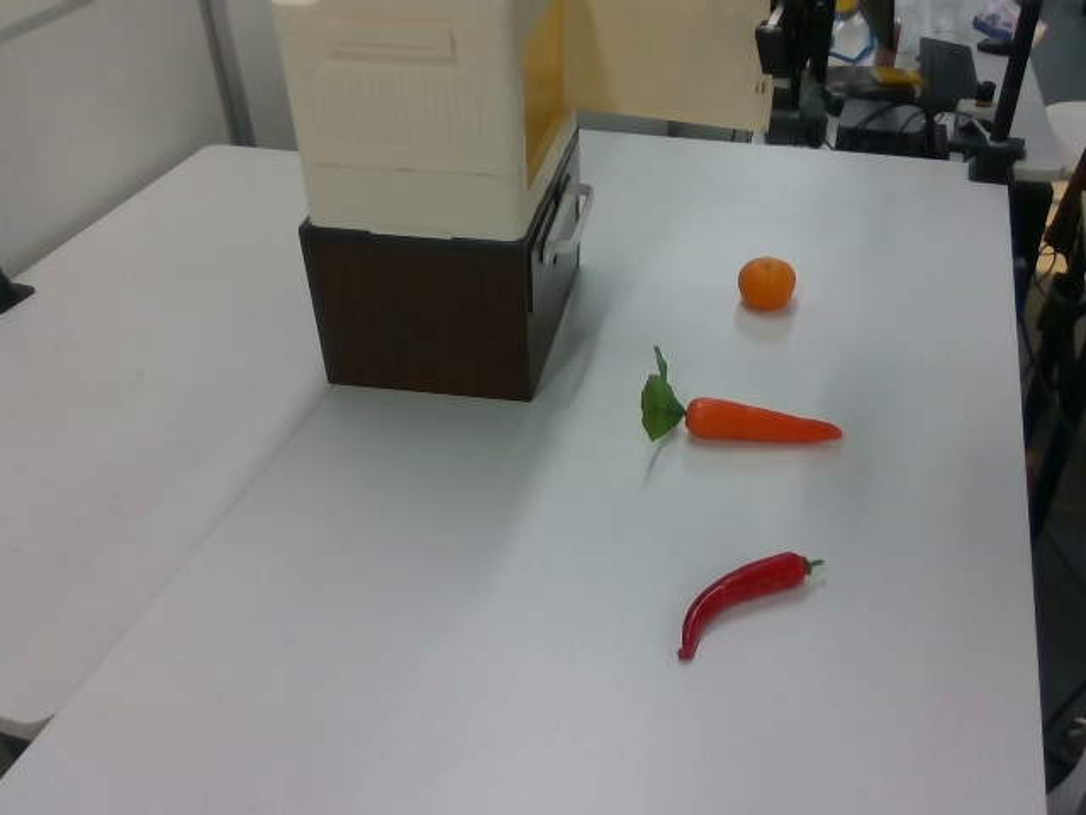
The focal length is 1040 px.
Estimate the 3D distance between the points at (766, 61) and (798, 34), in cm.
4.0
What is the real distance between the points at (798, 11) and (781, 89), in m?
0.079
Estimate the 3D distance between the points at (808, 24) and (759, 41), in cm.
7.0
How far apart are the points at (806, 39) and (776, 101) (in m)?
0.065
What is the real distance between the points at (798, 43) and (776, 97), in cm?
6.0
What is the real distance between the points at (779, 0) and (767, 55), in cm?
5.1
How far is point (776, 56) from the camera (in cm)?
102.6
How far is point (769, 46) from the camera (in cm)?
101.8
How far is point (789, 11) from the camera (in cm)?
100.8
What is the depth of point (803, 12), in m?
1.019
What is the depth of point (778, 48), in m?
1.013
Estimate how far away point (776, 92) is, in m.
1.075
